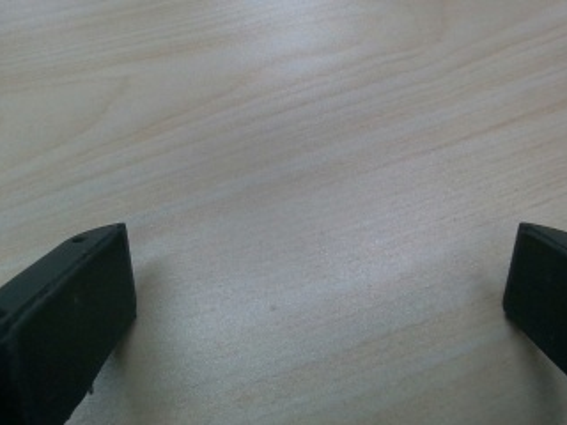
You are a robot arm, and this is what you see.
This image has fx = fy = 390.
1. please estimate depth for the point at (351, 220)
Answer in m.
It's about 0.127 m away.
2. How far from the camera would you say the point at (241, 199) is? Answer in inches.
I'd say 5.0 in.
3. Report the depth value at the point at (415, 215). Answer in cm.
Around 12.8 cm.
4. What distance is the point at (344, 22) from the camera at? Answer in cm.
15.9 cm from the camera.
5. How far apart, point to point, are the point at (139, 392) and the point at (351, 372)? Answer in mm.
approx 60 mm
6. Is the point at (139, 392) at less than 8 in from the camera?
yes
